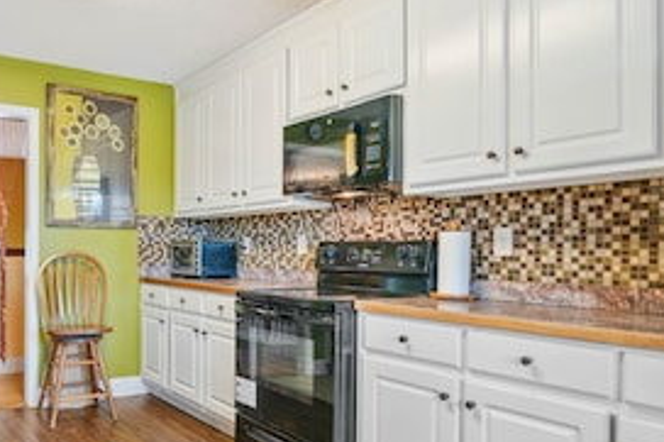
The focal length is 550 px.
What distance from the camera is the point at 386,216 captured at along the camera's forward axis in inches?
121

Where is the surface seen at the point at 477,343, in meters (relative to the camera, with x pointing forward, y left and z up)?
(1.98, -0.43, -0.40)

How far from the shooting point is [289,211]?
3668 mm

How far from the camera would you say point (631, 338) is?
5.46ft

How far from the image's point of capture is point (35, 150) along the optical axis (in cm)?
340

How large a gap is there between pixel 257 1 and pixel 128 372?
2.66 meters

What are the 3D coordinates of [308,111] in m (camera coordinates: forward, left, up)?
(3.02, 0.18, 0.58)

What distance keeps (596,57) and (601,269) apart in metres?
0.76

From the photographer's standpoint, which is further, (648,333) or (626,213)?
(626,213)

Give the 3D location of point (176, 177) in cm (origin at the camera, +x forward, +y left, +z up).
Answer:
(408, 124, 34)

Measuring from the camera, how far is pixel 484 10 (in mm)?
2305

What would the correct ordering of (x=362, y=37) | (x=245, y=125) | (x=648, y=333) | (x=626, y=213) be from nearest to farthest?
(x=648, y=333) < (x=626, y=213) < (x=362, y=37) < (x=245, y=125)

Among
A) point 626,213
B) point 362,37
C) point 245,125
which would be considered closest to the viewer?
point 626,213

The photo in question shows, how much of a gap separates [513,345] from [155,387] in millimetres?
2710

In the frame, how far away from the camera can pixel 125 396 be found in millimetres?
3708

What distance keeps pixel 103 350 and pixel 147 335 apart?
1.10 ft

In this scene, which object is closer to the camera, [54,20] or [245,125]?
[54,20]

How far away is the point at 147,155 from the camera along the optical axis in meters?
4.02

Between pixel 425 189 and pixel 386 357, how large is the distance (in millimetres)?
727

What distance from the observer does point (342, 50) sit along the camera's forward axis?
9.29 feet

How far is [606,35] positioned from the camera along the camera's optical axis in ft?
6.61

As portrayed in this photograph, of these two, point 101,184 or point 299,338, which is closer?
point 299,338

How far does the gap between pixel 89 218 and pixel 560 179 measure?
2.92 m
